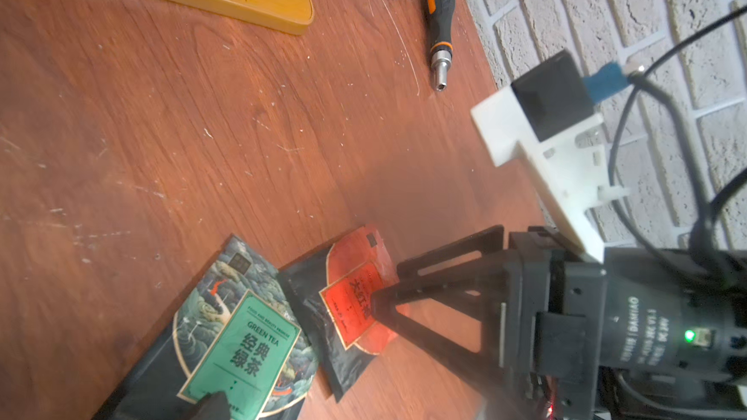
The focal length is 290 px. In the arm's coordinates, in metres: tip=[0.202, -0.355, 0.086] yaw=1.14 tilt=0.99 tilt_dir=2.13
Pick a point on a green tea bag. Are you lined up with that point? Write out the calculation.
Green tea bag: pixel (241, 351)
Spot straight below the gripper: (269, 377)
Gap right in the picture ≈ -0.017 m
Gap up in the picture ≈ 0.012 m
Picture right, in the arm's axes = (cos(yaw), sin(yaw)) = (cos(1.14), sin(1.14)) = (0.418, 0.909)
Picture up, in the arm's axes = (-sin(yaw), cos(yaw)) = (-0.909, 0.418)
Move = gap right × picture right + gap up × picture up = -0.017 × (0.418, 0.909) + 0.012 × (-0.909, 0.418) = (-0.018, -0.010) m
Goal = tip + move = (0.202, -0.355) + (-0.018, -0.010) = (0.184, -0.365) m
Distance to move = √((-0.018)² + (-0.010)²) = 0.021 m
Lined up (within 0.02 m)? 0.021 ≥ 0.02, so no
